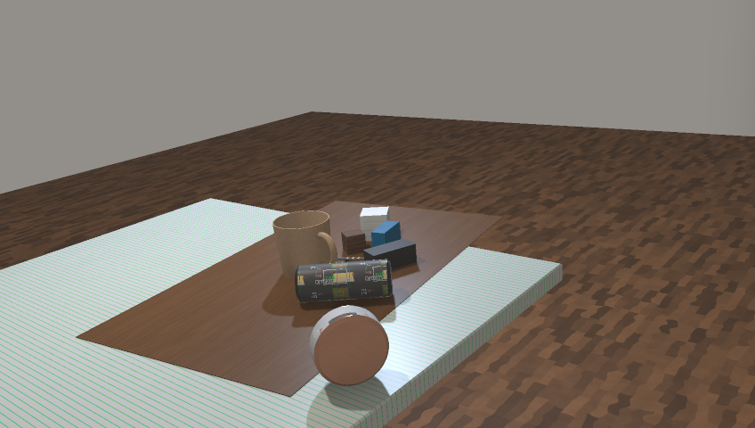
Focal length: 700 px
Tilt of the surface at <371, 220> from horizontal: 88 deg
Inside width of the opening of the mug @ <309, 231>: 8.5 cm
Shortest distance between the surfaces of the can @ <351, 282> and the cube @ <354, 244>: 14.2 cm
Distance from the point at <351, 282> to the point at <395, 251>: 13.9 cm
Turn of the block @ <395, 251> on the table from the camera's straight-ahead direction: 61 deg
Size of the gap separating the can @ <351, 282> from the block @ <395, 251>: 5.2 cm
